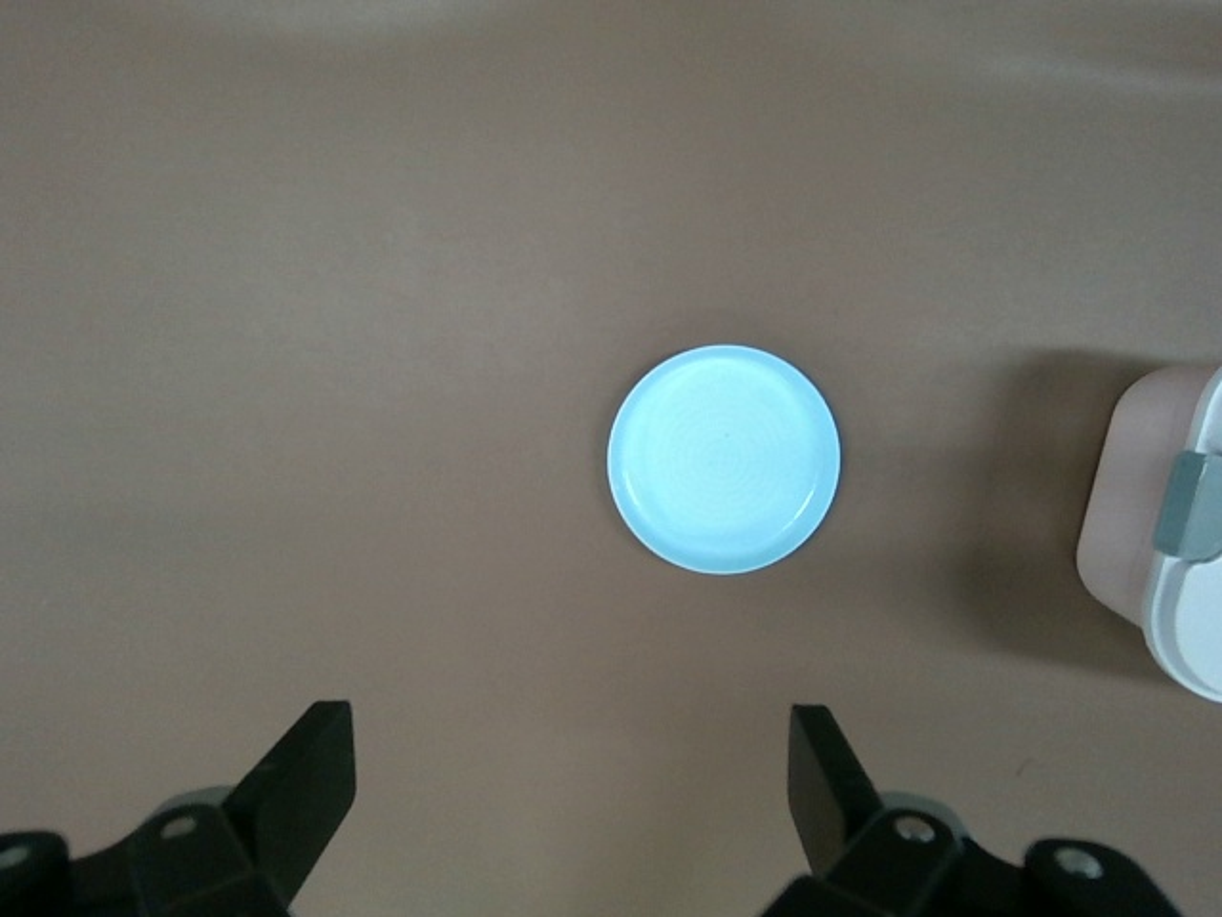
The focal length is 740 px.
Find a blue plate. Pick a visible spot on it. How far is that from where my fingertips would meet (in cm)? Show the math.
Where the fingertips would meet: at (570, 746), depth ≈ 16.4 cm
Blue plate: at (726, 457), depth ≈ 61.1 cm
Ahead = object depth - fingertip depth = 61.1 - 16.4 = 44.7 cm
Right of the fingertips ≈ 10.0 cm
Down from the fingertips ≈ -7.0 cm
Distance = √(ahead² + right² + down²) = √(44.7² + 10.0² + (-7.0)²) = 46.3 cm
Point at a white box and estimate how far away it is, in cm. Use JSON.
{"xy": [1165, 562], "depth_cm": 45.6}
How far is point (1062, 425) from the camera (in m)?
0.594
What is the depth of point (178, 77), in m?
0.605
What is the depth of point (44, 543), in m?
0.666
